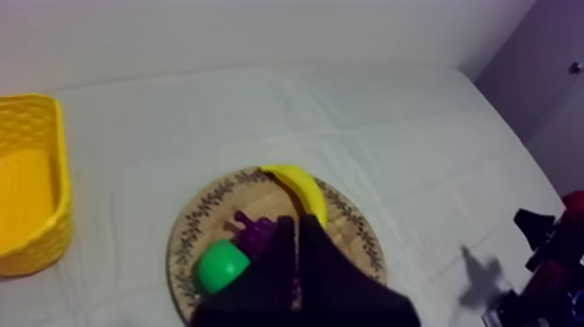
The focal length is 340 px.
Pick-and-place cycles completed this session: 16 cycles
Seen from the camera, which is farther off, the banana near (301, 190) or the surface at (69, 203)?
banana near (301, 190)

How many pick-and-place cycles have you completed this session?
16 cycles

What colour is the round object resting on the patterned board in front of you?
The round object is green.

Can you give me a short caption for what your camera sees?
Toy fruit on a round patterned board

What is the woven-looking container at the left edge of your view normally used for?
It is normally used for holding or carrying things.

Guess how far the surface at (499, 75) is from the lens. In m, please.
1.486

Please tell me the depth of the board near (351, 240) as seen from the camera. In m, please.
0.519

